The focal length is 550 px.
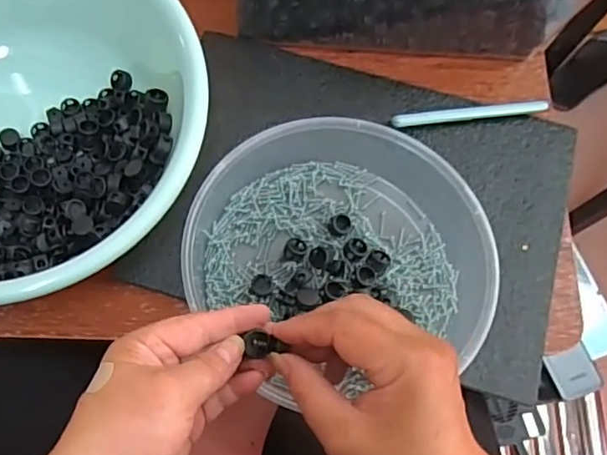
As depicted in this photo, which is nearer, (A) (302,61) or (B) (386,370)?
(B) (386,370)

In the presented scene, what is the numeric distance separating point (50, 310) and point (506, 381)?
1.189 ft

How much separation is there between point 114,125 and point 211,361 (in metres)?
0.26

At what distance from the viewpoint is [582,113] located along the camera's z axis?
1.39m

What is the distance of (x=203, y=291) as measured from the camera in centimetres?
42.5

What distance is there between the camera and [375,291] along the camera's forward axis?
44.3cm

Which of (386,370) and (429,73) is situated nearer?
(386,370)

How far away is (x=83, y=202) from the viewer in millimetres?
422

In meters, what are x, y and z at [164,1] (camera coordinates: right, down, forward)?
(-0.110, -0.170, 0.444)

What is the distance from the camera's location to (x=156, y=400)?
0.25 m

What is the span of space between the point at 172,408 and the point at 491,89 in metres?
0.45

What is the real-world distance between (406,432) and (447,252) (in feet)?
0.79

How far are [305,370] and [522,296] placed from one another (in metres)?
0.26

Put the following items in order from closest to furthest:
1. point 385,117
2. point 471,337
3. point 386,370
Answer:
point 386,370, point 471,337, point 385,117

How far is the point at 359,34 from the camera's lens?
560 mm

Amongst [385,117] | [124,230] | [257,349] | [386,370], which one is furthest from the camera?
[385,117]

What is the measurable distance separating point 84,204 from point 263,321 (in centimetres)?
20.1

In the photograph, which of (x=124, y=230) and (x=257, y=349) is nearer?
(x=257, y=349)

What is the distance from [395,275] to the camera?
1.488 ft

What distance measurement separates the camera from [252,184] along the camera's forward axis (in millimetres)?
475

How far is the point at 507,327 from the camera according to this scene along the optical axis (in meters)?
0.47

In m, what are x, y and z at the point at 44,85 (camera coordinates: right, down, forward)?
(-0.225, -0.122, 0.472)

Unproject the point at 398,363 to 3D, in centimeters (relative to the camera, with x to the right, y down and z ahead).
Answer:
(4.2, 6.3, 25.7)
